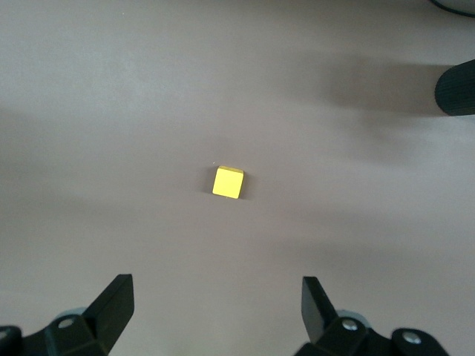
Query: Along the approach direction, how far is the block located at (228, 183) past the fingertips? Measure in cm.
Result: 37.6 centimetres.
Query: Looking at the wrist camera feed, what's the up/down separation between the block located at (228, 183) and the gripper's pointing line? Measure in cm.
Result: Up by 0.8 centimetres.
